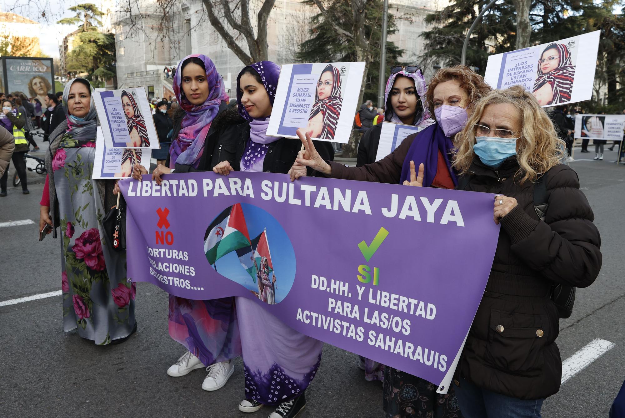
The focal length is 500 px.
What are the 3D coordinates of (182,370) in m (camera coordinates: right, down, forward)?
(-0.81, 1.00, 3.10)

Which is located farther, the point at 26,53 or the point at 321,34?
the point at 26,53

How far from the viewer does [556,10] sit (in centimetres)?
2591

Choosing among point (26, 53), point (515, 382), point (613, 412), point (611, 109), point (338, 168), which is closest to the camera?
point (613, 412)

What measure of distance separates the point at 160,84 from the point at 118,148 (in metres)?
41.0

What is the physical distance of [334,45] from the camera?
27.5 meters

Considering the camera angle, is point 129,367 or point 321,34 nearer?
point 129,367

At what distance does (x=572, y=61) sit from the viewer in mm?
2699

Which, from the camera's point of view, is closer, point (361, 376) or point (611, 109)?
point (361, 376)

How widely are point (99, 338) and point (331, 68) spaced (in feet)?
8.11

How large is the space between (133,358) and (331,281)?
1798mm

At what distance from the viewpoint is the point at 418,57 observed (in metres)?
29.1

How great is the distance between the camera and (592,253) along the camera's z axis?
1553 mm

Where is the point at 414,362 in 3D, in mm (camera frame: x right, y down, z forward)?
(403, 603, 1968)

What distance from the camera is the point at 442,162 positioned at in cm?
210

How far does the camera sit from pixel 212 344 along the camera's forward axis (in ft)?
9.82

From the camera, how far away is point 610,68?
29719mm

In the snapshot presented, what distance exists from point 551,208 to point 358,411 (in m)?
1.65

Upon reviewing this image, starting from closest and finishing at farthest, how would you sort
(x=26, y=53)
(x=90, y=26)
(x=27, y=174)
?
(x=27, y=174)
(x=26, y=53)
(x=90, y=26)

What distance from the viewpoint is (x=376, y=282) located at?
2.05 m

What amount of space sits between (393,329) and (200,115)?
1.73 metres

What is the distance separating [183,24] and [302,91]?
44.7 metres

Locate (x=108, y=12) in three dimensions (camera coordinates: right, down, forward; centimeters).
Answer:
(-609, -584, 1491)
